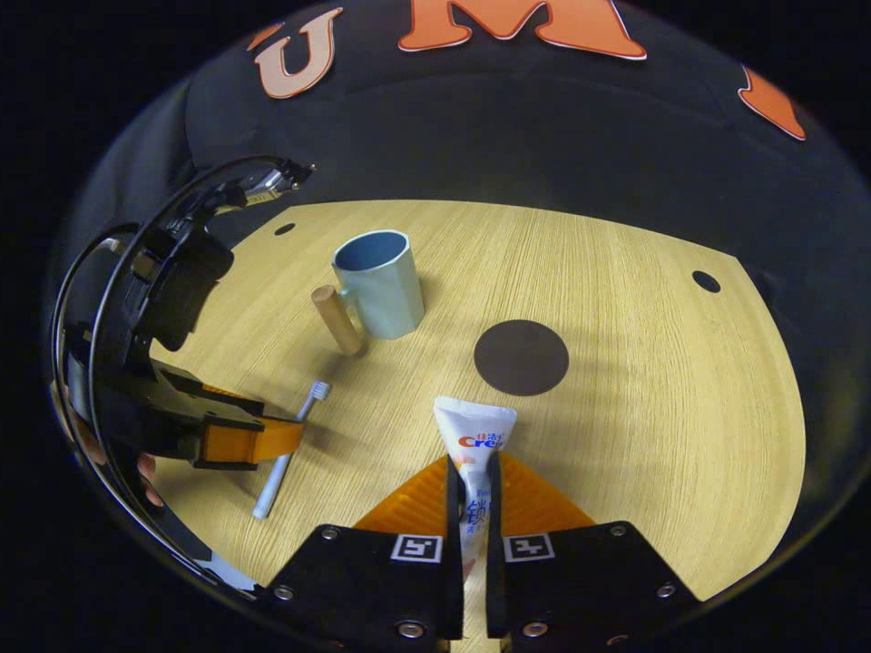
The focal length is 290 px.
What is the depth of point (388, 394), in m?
0.225
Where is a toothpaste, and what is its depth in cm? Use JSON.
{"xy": [476, 445], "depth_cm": 13.1}
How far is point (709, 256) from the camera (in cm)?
35.1
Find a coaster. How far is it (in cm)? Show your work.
Location: (522, 355)
Edge pixels: (474, 357), (569, 357)
Size in the image = 569 - 474 = 95 px
Physical size ≈ 8.3 cm
Distance = focal length · physical size / size in the image = 290 · 8.3 / 95 = 25.3 cm
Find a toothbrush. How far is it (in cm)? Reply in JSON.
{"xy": [272, 489], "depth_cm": 16.2}
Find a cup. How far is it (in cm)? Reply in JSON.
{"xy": [381, 281], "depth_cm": 21.3}
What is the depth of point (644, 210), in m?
0.368
